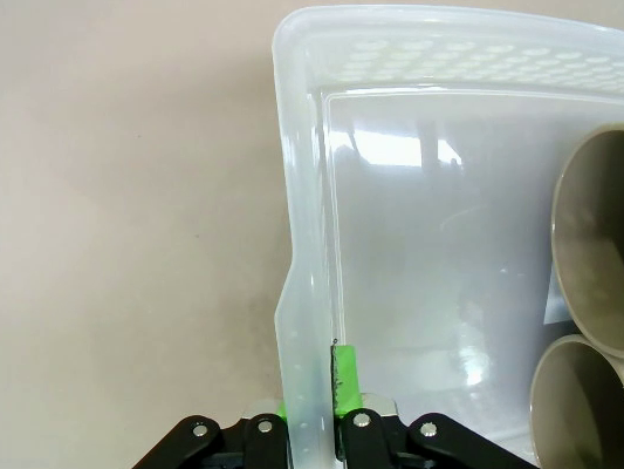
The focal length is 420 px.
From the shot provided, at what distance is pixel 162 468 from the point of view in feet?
0.276

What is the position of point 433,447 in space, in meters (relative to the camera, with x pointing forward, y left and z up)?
(0.091, -0.030, -0.051)

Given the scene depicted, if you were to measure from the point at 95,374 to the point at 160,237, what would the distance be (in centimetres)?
9.7

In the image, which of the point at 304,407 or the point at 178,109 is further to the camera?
the point at 178,109

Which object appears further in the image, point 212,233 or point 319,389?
point 212,233

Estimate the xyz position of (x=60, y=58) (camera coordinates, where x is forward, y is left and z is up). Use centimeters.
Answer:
(17.0, 12.2, 8.8)

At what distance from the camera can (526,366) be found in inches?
7.53

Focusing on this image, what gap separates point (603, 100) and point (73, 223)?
0.267m

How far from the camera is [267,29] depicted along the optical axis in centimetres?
16.7

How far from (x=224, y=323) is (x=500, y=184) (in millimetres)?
144

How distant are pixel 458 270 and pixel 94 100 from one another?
187mm

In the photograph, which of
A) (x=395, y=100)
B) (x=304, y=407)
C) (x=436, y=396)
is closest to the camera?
(x=304, y=407)

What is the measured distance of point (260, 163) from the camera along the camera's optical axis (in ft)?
0.594

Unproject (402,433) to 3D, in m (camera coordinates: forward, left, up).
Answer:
(0.100, -0.024, -0.051)

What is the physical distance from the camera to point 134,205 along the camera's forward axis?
0.616ft

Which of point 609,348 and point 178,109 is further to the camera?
point 178,109

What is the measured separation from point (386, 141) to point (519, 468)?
0.130 meters

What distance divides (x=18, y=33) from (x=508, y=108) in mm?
243

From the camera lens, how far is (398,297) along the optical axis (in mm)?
188

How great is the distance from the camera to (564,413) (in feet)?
0.539

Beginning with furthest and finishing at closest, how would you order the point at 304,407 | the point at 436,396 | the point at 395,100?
the point at 436,396 → the point at 395,100 → the point at 304,407

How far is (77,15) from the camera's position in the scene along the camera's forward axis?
16.5 centimetres

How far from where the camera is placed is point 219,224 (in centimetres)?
18.9
